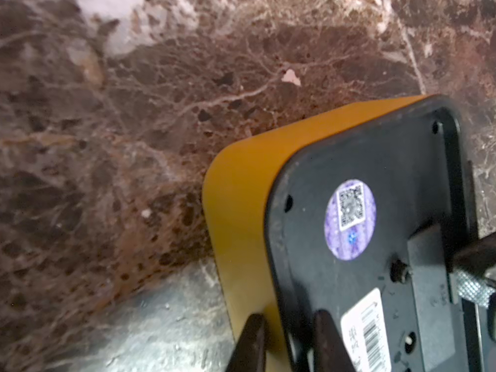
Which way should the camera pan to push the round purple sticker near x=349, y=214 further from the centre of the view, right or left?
left
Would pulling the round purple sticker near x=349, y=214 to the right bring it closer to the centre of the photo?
no
